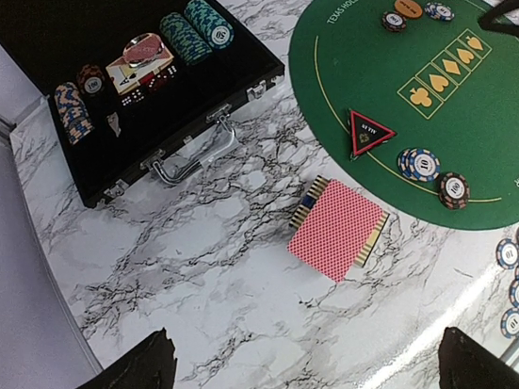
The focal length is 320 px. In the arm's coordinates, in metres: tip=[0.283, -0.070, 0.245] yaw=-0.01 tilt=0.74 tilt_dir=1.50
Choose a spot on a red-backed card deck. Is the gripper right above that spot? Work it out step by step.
Red-backed card deck: at (339, 223)
Going straight down, the gripper lands at: (295, 307)
Error right in the picture: about 0.044 m
Error up in the picture: about 0.083 m
Picture right, in the arm's axes = (cos(yaw), sin(yaw)) = (cos(-0.01), sin(-0.01)) = (1.000, -0.010)
Picture up, in the arm's axes = (-sin(yaw), cos(yaw)) = (0.010, 1.000)
Move = error right * picture right + error up * picture up = 0.044 * (1.000, -0.010) + 0.083 * (0.010, 1.000) = (0.045, 0.083) m
Goal = tip + move = (0.283, -0.070) + (0.045, 0.083) = (0.328, 0.013) m
Length of the move = sqrt(0.045^2 + 0.083^2) = 0.094 m
Lined up (within 0.02 m)? 0.094 >= 0.02, so no
